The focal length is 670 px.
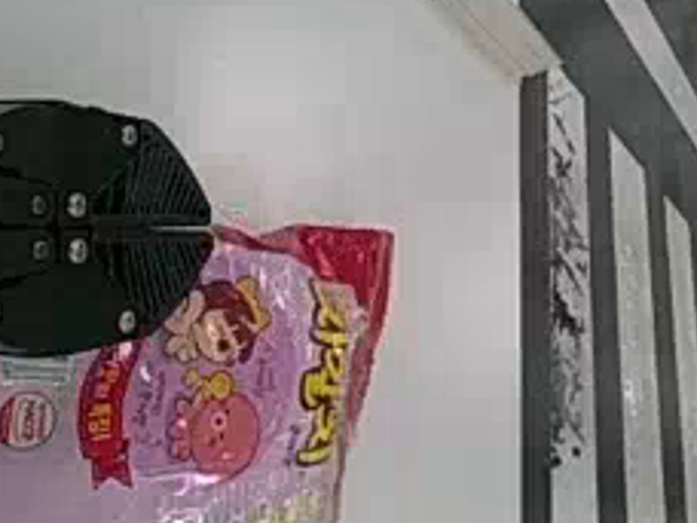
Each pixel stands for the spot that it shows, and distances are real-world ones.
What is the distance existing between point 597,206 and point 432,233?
269.4 cm

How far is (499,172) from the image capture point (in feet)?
1.76

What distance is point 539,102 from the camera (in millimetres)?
2539

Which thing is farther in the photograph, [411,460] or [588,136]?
[588,136]

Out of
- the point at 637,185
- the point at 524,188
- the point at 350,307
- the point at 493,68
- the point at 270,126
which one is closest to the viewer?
the point at 350,307

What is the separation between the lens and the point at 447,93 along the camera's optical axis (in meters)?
0.49

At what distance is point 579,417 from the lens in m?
2.43

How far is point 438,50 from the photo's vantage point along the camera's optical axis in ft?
1.60

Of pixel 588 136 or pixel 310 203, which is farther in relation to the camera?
pixel 588 136

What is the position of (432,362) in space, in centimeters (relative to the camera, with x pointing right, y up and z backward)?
(5.5, -6.5, -42.9)

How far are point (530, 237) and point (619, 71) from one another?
5.653 feet

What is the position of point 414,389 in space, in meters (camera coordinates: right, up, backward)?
(0.041, -0.078, -0.410)

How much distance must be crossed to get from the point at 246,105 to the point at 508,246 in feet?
0.91

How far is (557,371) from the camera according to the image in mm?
2344

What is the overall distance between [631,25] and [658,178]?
3.144 ft

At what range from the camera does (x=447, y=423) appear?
1.425 feet

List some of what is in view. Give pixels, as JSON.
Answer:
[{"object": "snack bag", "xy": [264, 426]}]

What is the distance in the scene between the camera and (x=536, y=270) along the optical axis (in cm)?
231.7
